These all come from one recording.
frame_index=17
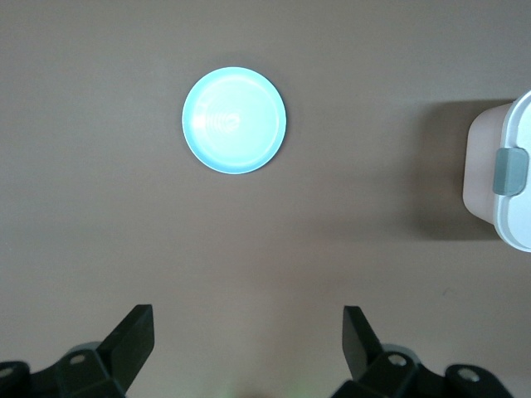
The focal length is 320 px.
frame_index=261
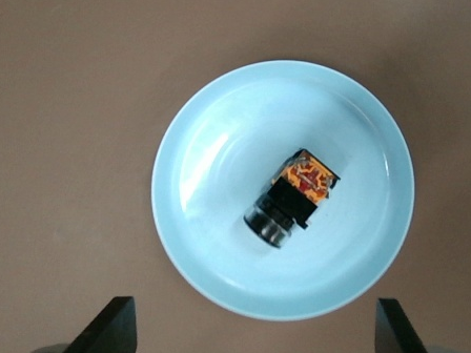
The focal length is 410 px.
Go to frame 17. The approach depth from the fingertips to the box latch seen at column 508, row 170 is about 28.0 cm.
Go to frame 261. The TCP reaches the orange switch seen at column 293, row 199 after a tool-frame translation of 1.8 cm to the right, 3.0 cm up and 11.8 cm forward.
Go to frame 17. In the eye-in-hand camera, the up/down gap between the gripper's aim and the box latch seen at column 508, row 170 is 8.1 cm up.
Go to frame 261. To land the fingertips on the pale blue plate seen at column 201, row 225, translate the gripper 4.9 cm to the left, 0.7 cm up and 13.7 cm forward.
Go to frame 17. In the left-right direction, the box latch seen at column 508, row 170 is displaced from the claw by 33.9 cm to the right.
